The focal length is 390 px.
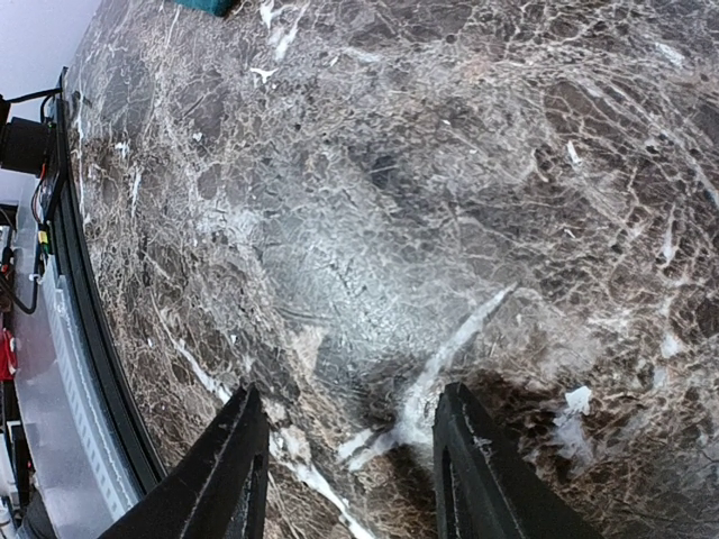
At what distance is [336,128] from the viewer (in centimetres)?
11.7

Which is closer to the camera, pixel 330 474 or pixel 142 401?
pixel 330 474

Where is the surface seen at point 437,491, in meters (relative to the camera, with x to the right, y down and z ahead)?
(0.021, 0.053, 0.080)

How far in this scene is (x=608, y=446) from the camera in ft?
0.224

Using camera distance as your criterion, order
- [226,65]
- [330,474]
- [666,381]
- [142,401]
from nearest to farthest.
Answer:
[666,381]
[330,474]
[226,65]
[142,401]

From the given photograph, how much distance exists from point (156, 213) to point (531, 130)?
173 millimetres

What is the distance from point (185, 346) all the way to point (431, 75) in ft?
0.469

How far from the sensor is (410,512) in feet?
0.310

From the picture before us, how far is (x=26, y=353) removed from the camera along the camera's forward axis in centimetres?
40.3

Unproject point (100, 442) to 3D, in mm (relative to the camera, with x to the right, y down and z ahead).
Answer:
(-176, 122, 216)

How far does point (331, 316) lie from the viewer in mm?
114

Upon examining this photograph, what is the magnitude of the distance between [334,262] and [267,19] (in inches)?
4.60

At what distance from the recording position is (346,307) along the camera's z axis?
11.1cm

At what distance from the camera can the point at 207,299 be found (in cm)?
14.9

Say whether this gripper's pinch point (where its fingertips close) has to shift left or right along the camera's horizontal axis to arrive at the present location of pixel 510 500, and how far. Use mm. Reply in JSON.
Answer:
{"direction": "right", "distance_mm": 21}

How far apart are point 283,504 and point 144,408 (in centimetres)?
10.7

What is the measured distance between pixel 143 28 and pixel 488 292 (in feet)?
1.033

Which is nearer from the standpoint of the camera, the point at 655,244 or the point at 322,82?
the point at 655,244

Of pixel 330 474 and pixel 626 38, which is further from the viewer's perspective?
pixel 330 474

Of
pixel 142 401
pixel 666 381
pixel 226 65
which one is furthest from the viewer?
pixel 142 401

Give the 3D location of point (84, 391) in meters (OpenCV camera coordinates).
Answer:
(-0.197, 0.090, 0.232)

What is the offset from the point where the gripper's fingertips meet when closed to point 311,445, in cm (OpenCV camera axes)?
(-1.3, 2.7, 3.5)

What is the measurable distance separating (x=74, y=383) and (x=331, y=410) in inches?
10.27

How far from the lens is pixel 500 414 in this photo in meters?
0.084

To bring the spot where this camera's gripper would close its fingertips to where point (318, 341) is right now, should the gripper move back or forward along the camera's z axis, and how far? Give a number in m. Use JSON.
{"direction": "forward", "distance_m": 0.036}

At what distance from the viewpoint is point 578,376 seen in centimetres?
7.5

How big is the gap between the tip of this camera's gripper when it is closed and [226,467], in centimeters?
3.2
